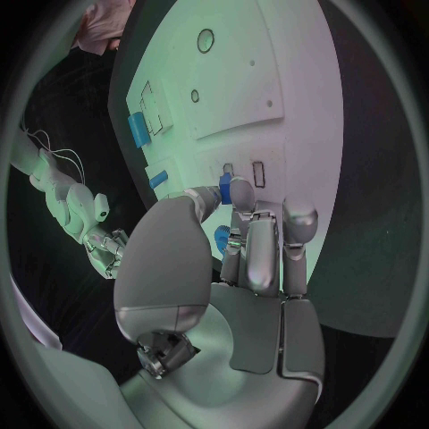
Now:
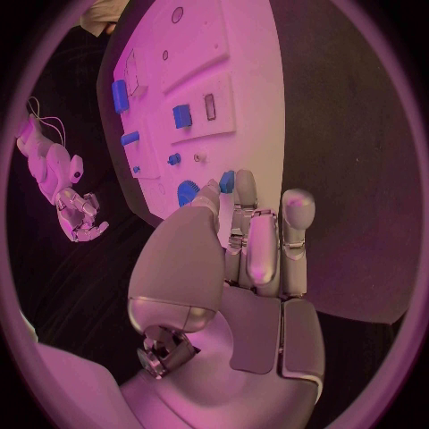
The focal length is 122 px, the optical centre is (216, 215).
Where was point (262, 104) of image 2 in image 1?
[315, 182]
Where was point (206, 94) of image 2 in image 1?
[254, 160]
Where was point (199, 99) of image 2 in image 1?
[246, 163]
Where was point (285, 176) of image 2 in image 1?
[324, 242]
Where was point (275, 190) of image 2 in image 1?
[314, 251]
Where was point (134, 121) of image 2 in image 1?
[159, 156]
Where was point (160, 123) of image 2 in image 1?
[193, 169]
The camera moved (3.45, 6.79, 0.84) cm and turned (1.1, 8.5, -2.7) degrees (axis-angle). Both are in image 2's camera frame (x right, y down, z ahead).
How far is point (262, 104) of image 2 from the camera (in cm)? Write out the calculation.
Match in image 1: (315, 182)
Lens distortion: too large to triangulate
Depth by eye ≈ 9.5 cm
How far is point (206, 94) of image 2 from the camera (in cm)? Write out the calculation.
Match in image 1: (254, 160)
Lens distortion: too large to triangulate
Depth by eye ≈ 11.0 cm
